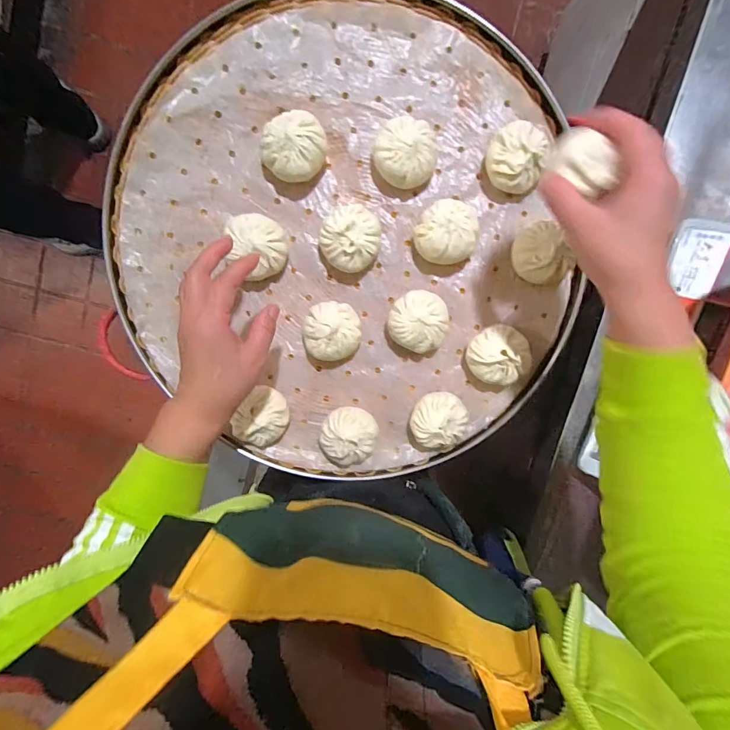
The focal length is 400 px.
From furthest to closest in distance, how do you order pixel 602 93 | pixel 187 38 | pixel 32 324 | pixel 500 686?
pixel 32 324, pixel 602 93, pixel 187 38, pixel 500 686

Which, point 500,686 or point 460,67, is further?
point 460,67

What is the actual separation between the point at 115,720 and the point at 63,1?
157.6 centimetres

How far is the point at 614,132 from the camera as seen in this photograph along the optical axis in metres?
0.291

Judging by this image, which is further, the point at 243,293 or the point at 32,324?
the point at 32,324

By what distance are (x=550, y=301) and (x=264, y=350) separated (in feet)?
1.097

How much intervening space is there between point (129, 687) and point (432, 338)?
35.9cm

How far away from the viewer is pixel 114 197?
442 millimetres

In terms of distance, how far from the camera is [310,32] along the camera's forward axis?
42.3cm

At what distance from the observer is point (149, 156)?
1.451ft

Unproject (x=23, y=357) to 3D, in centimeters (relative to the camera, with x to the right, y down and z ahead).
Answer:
(-108.5, -2.3, 129.8)

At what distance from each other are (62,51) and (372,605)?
1528 mm

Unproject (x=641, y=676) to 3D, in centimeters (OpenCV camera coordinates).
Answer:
(13.2, 14.8, 18.5)

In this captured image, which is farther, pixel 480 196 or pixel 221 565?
pixel 480 196

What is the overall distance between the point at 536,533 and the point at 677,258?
39.3 centimetres

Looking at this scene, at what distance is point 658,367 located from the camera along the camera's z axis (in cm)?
28.9

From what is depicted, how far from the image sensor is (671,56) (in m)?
0.508

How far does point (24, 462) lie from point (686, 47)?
1919mm

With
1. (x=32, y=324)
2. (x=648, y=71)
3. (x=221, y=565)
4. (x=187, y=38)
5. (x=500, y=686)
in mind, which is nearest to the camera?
(x=500, y=686)

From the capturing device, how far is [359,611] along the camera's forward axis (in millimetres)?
226

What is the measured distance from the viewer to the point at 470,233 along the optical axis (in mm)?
424

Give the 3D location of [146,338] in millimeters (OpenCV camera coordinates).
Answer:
(-251, -30, 467)

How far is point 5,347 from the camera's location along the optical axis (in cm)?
128.1
